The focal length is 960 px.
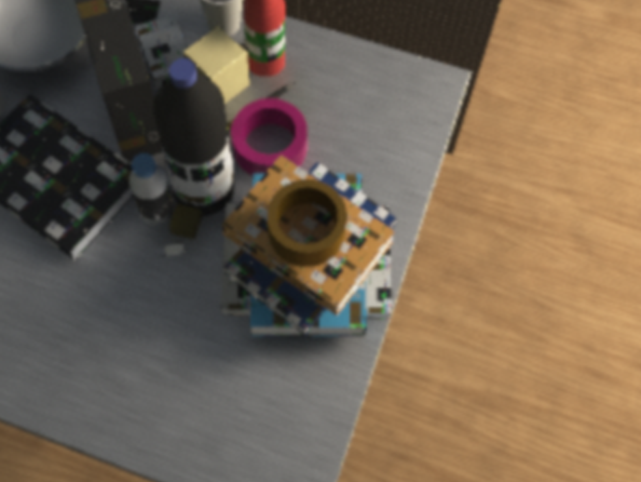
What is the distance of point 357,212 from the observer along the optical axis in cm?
123.4

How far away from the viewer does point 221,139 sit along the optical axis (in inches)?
46.81

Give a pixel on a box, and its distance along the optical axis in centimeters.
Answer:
(160,46), 142.6 centimeters

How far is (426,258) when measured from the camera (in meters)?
2.135

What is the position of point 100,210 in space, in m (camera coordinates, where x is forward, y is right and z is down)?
(1.318, -0.305, -0.042)

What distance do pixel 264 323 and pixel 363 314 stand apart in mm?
127

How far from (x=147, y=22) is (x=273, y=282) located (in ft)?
1.592

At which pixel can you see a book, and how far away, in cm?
[50,176], 133.7 cm

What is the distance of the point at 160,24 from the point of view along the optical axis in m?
1.441

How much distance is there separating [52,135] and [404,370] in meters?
0.971

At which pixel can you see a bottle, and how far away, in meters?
[264,20], 1.312 meters

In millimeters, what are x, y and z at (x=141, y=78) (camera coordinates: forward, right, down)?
(1211, -230, -207)

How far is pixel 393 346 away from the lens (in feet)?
6.742

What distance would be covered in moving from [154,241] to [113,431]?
262 mm

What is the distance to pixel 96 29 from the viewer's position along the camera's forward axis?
1239 mm

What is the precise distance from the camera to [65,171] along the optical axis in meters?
1.340

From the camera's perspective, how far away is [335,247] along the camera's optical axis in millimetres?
1184
